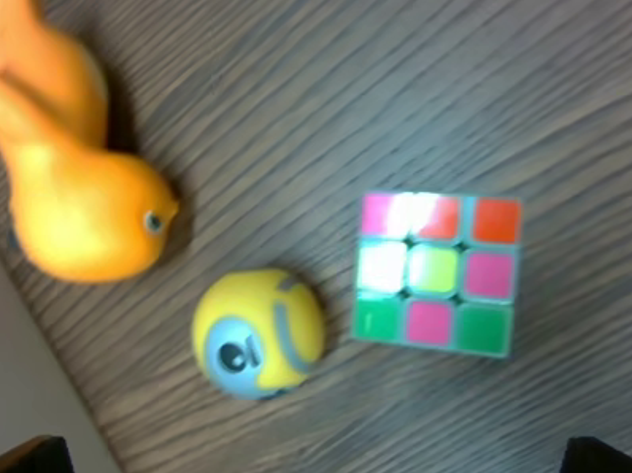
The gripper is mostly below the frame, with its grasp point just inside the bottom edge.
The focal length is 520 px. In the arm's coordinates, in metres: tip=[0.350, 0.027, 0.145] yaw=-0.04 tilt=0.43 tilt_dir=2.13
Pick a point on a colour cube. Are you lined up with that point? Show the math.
Colour cube: pixel (440, 238)
Where the gripper would land: (390, 326)
Gap right in the image ~ 0.022 m
Gap up in the image ~ 0.042 m
Image right, in the arm's axes = (cos(yaw), sin(yaw)) = (cos(-0.04), sin(-0.04)) = (0.999, -0.040)
Image up, in the arm's axes = (-sin(yaw), cos(yaw)) = (0.040, 0.999)
Move = gap right * image right + gap up * image up = 0.022 * (0.999, -0.040) + 0.042 * (0.040, 0.999) = (0.024, 0.041) m
Target = tip + move = (0.350, 0.027) + (0.024, 0.041) = (0.374, 0.068) m
Length of the move = sqrt(0.024**2 + 0.041**2) = 0.048 m
Lined up (within 0.02 m)? 0.048 >= 0.02, so no
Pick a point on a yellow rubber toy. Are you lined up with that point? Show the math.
Yellow rubber toy: pixel (259, 321)
Where the gripper would land: (390, 326)
Gap right in the image ~ -0.046 m
Gap up in the image ~ 0.009 m
Image right, in the arm's axes = (cos(yaw), sin(yaw)) = (cos(-0.04), sin(-0.04)) = (0.999, -0.040)
Image up, in the arm's axes = (-sin(yaw), cos(yaw)) = (0.040, 0.999)
Move = gap right * image right + gap up * image up = -0.046 * (0.999, -0.040) + 0.009 * (0.040, 0.999) = (-0.046, 0.011) m
Target = tip + move = (0.350, 0.027) + (-0.046, 0.011) = (0.304, 0.038) m
Length of the move = sqrt((-0.046)**2 + 0.011**2) = 0.047 m
Lined up (within 0.02 m)? 0.047 >= 0.02, so no
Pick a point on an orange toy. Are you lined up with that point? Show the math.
Orange toy: pixel (94, 205)
Where the gripper would land: (390, 326)
Gap right in the image ~ -0.122 m
Gap up in the image ~ 0.055 m
Image right, in the arm's axes = (cos(yaw), sin(yaw)) = (cos(-0.04), sin(-0.04)) = (0.999, -0.040)
Image up, in the arm's axes = (-sin(yaw), cos(yaw)) = (0.040, 0.999)
Move = gap right * image right + gap up * image up = -0.122 * (0.999, -0.040) + 0.055 * (0.040, 0.999) = (-0.120, 0.060) m
Target = tip + move = (0.350, 0.027) + (-0.120, 0.060) = (0.230, 0.087) m
Length of the move = sqrt((-0.120)**2 + 0.060**2) = 0.134 m
Lined up (within 0.02 m)? 0.134 >= 0.02, so no
